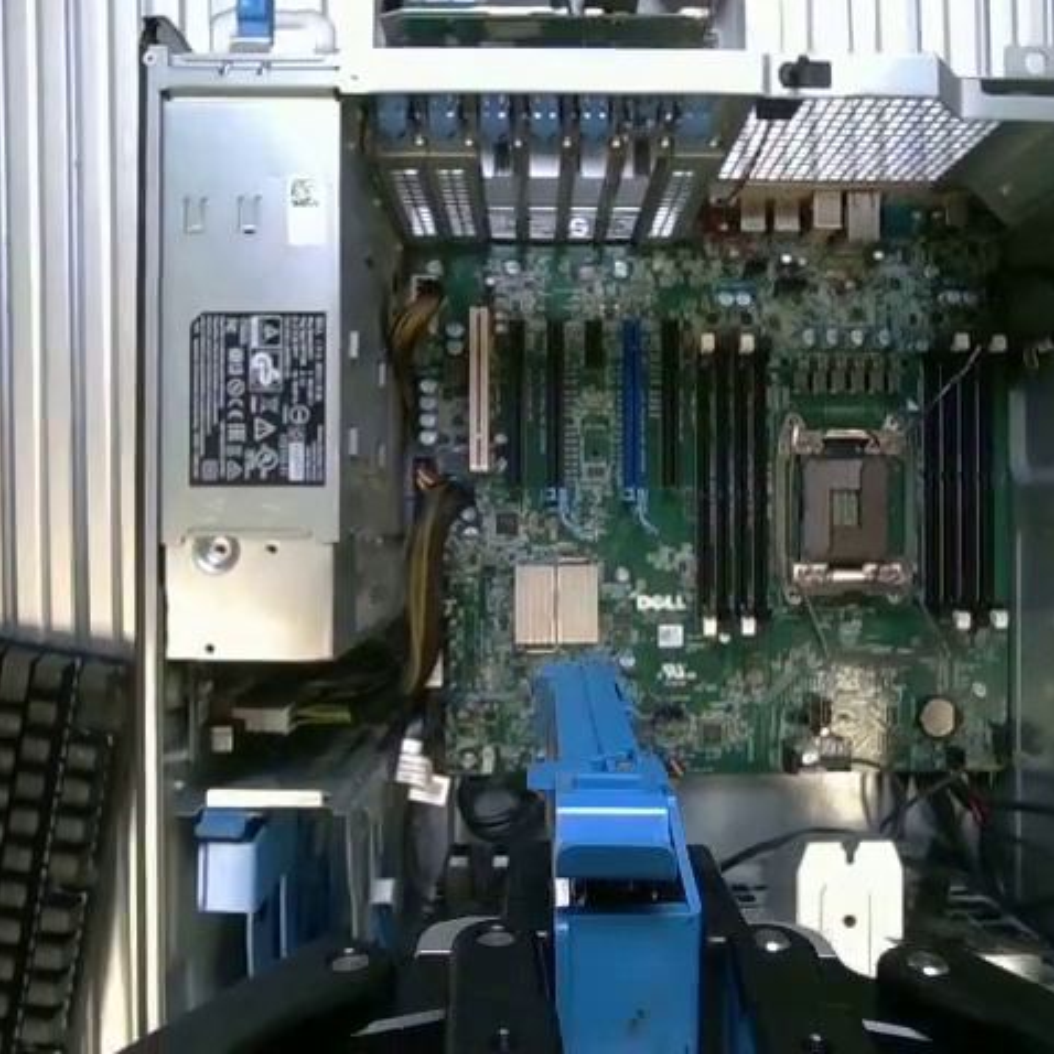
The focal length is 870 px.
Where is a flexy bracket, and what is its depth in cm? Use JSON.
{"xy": [611, 814], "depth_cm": 11.4}
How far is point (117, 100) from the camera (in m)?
0.480
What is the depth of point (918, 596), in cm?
47.3
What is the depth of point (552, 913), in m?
0.109
